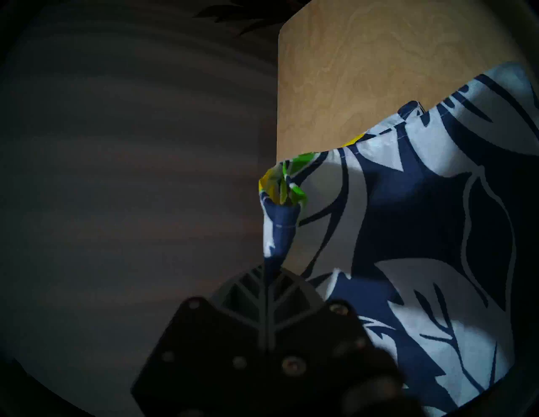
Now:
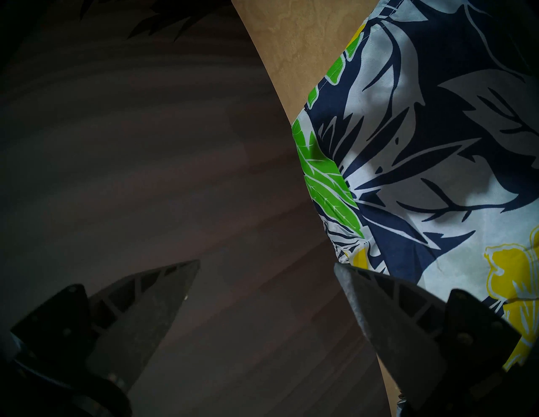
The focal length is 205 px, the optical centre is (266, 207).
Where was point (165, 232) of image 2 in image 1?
[153, 209]
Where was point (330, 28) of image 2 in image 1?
[338, 118]
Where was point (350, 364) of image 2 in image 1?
hidden
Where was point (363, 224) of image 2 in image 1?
hidden
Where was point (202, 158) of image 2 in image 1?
[215, 155]
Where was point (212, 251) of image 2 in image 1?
[188, 242]
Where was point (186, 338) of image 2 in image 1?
[132, 307]
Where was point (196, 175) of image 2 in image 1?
[203, 169]
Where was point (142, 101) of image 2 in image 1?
[183, 82]
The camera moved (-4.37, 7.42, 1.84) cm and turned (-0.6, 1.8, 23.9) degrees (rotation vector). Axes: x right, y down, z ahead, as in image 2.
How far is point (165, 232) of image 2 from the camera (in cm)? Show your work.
Same point in image 1: (153, 209)
Lens distortion: small
Without the rotation = (153, 209) rotated by (0.6, -1.8, -23.9) degrees = (155, 255)
Disparity in y = 255 - 232 = 23 px
Pixels from centre = 255 - 207 = 48 px
Depth = (focal length * move down - pixels from centre * move ahead) / disparity = (205 * 7.42 - 48 * 1.84) / 23 = (1521.1 - 88.32) / 23 = 1432.78 / 23 = 62.3 cm
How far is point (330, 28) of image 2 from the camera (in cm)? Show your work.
Same point in image 1: (338, 118)
Lens distortion: too large to triangulate
Depth ≈ 18.6 cm
